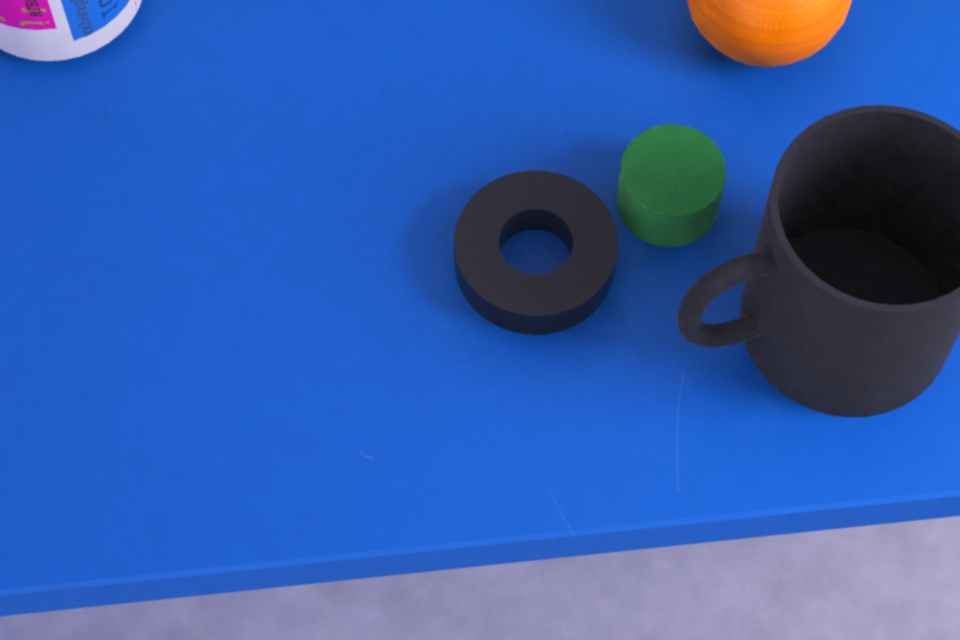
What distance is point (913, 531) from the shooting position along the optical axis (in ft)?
6.062

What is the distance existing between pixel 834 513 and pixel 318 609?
1008 millimetres

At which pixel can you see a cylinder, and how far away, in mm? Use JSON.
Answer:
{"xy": [670, 185], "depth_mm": 890}

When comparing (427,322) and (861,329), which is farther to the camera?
(427,322)

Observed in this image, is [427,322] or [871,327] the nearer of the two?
[871,327]

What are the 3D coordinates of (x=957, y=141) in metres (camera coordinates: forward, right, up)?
(0.817, 0.188, 0.070)

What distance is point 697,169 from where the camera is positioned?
0.893 m

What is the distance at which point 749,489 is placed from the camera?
86.1cm

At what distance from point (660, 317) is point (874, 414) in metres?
0.100

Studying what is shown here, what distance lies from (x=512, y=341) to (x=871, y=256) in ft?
0.530

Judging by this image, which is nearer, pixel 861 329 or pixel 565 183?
pixel 861 329

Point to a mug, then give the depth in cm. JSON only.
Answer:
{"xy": [864, 243], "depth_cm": 90.7}

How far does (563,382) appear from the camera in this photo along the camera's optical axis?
882 millimetres

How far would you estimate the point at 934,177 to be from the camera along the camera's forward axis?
0.848m

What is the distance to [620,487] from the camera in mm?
862

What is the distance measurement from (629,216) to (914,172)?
0.411ft

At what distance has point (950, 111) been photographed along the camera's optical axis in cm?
94.0

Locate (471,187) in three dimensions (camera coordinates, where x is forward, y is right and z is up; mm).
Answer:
(923, -4, 59)

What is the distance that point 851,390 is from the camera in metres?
0.851
